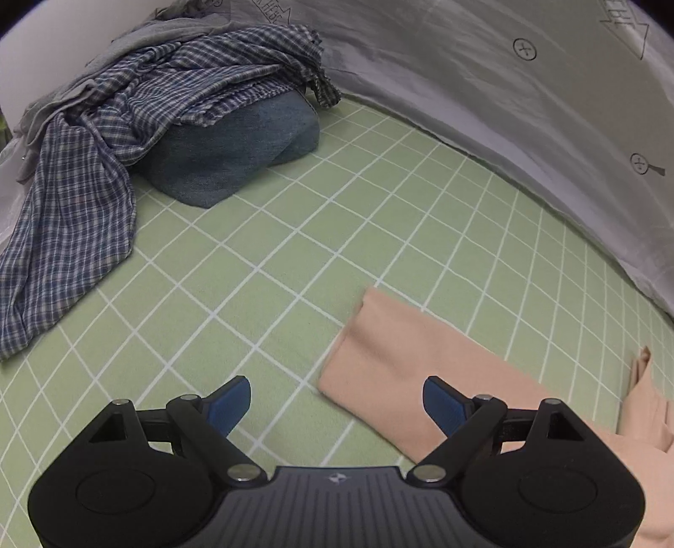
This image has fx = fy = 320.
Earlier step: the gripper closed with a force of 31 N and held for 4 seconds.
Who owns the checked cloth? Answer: I can't tell from the photo who owns the checked cloth.
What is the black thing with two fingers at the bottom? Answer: It is the gripper.
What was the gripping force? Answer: 31 N
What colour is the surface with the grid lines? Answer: The surface is green.
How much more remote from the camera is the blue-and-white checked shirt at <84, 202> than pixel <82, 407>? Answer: My estimate is 4.8 centimetres.
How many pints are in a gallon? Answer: 8 pints
